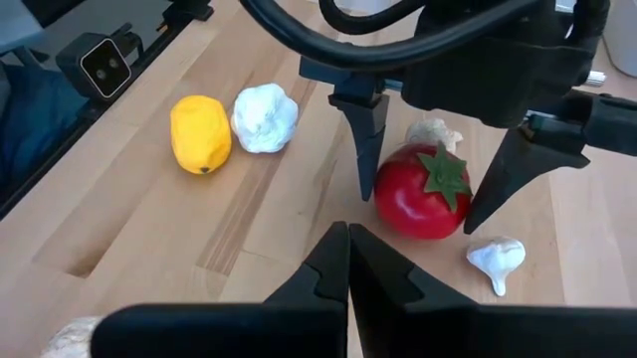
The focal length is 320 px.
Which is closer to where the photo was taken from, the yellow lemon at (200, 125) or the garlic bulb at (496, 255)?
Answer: the garlic bulb
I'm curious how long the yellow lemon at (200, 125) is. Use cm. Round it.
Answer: 6 cm
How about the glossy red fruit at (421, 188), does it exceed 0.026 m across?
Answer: yes
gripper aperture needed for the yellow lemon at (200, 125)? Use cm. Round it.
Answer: 4 cm
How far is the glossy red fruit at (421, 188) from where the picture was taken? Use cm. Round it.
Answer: 21 cm
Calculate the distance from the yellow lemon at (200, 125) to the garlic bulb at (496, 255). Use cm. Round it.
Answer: 23 cm
